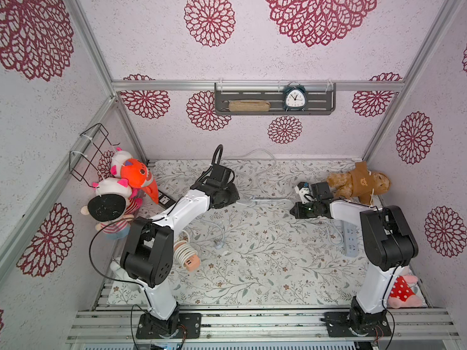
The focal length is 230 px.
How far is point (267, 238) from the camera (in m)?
0.959
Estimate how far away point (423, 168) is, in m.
0.893
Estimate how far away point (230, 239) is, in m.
0.953
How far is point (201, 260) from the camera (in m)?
0.901
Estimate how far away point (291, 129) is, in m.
1.150
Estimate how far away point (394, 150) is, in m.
1.060
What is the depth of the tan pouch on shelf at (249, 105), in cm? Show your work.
Real size ≈ 16.4 cm
Opposite edges: (228, 105), (270, 105)
Size in pixels = 270 - 228 = 42 px
Distance = focal length · real size / size in pixels = 230 · 16.4 / 42 = 89.8 cm
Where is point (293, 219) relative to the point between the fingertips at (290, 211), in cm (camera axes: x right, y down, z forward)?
1.3, 3.4, 1.0
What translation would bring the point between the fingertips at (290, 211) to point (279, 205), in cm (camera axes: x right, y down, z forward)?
-4.3, -1.9, 5.1
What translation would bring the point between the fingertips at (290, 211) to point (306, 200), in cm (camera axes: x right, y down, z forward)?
4.6, -5.7, -8.6
